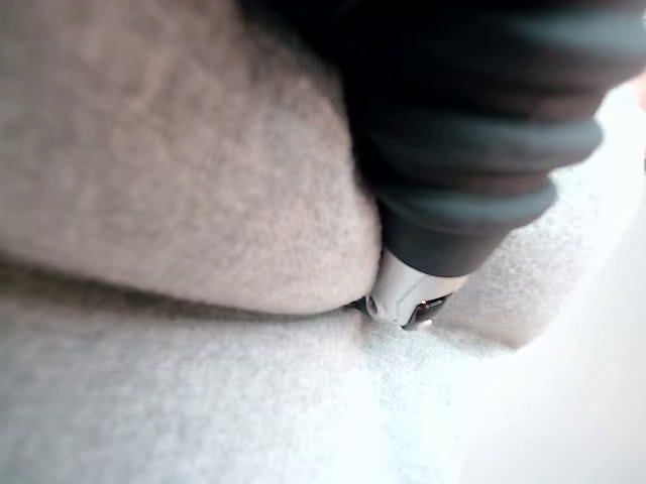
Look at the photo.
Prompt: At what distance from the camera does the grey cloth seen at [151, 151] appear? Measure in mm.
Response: Roughly 48 mm.

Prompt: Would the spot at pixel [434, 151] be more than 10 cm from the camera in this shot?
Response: no

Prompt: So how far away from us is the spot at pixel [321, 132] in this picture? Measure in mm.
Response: Somewhere near 67 mm.

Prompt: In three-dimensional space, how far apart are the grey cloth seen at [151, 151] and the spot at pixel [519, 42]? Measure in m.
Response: 0.057 m

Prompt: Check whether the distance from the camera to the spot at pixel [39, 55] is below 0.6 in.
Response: no

